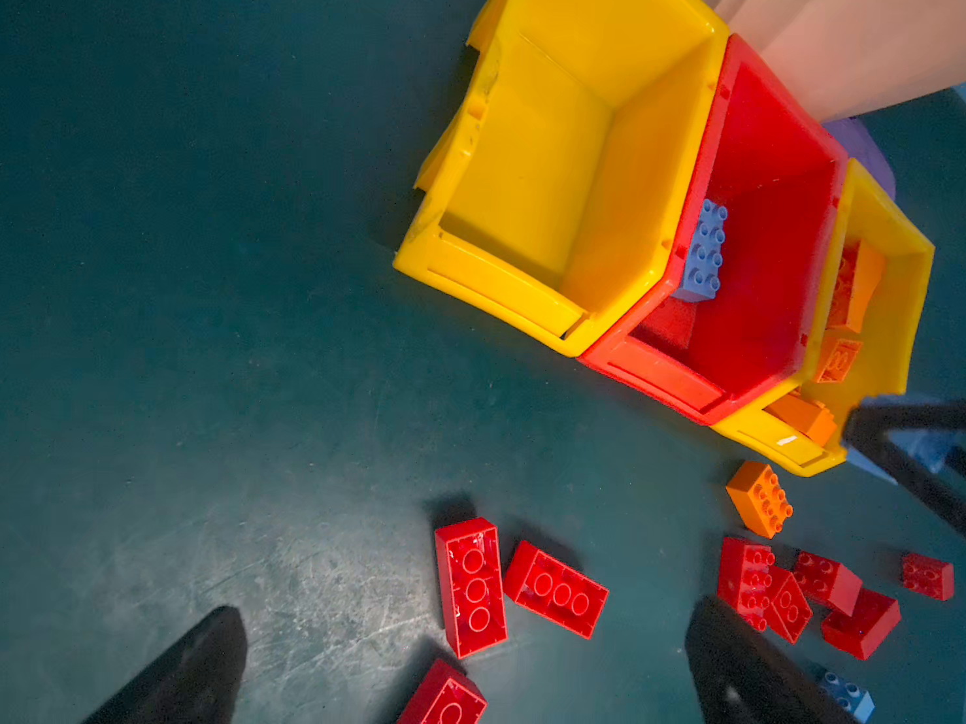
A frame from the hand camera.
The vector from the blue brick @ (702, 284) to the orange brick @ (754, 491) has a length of 159 millimeters.
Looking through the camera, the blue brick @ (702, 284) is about 310 millimeters away.
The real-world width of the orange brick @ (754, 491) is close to 37 millimeters.
